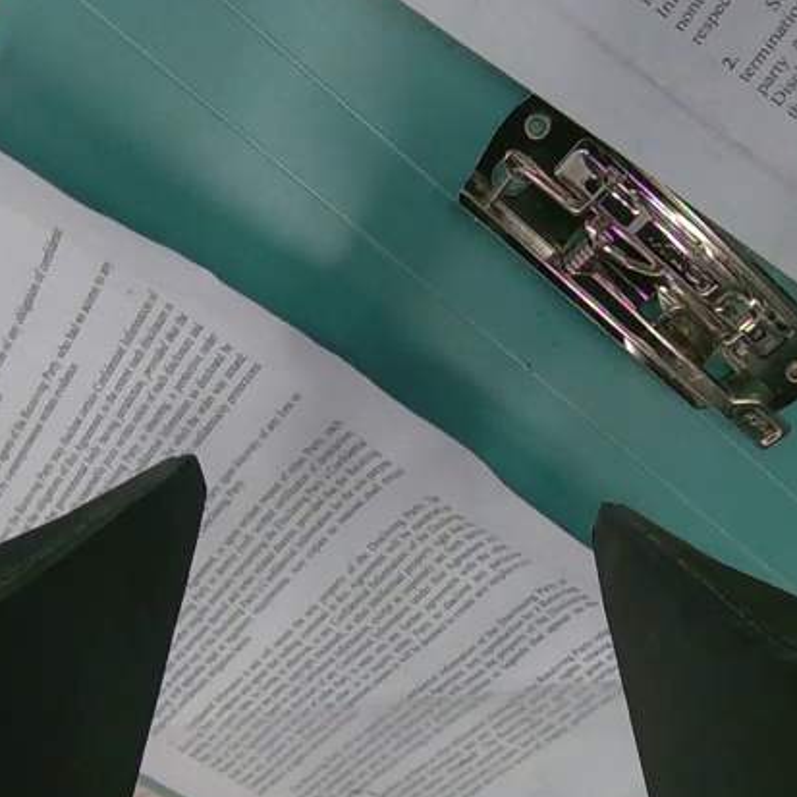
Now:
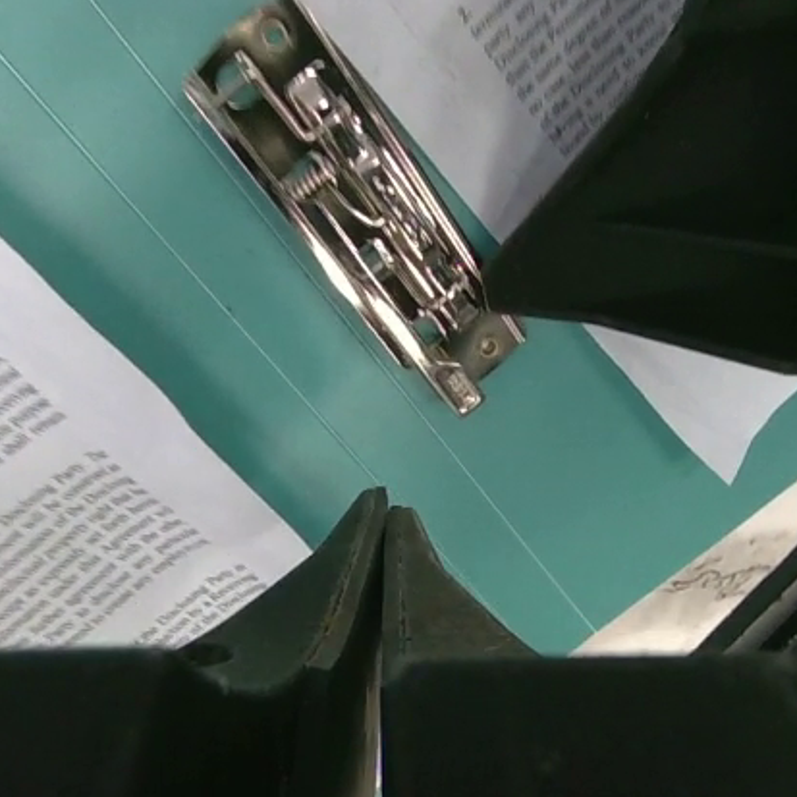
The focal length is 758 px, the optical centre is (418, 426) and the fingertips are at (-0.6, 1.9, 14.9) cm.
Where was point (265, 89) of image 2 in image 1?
[534, 175]
